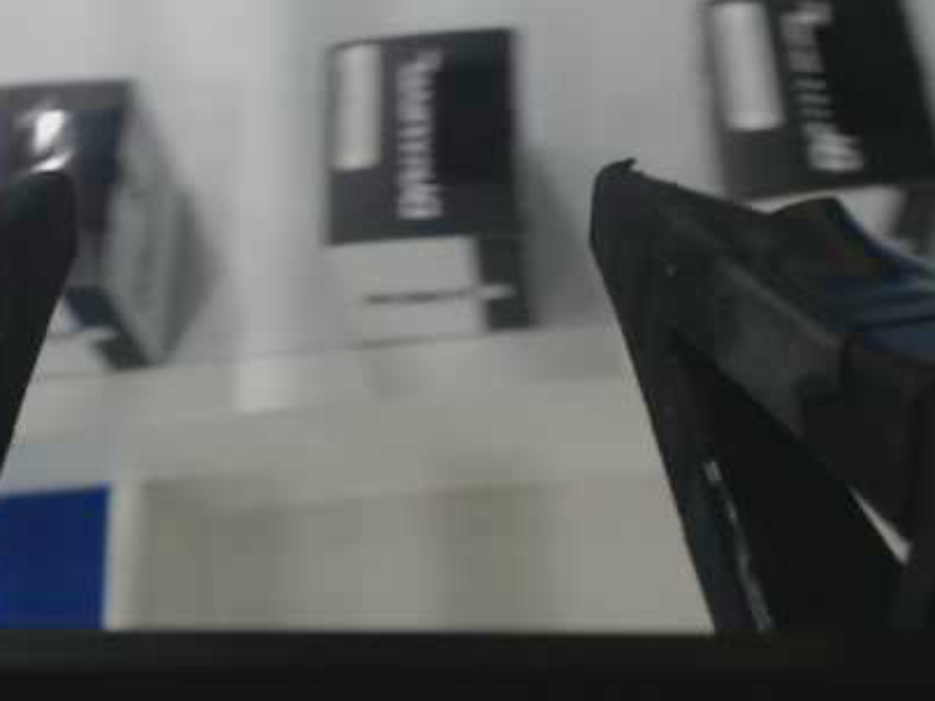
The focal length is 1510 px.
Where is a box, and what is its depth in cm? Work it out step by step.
Pixel: (423, 128)
Opposite edges: (412, 36), (431, 335)
Apparent span = √((431 − 412)² + (335 − 36)²) = 300 px
Actual span ≈ 7.6 cm
Distance = focal length × actual span / apparent span = 1510 × 7.6 / 300 = 38.3 cm
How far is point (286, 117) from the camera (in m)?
0.433
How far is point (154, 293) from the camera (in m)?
0.396
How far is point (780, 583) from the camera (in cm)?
11.8
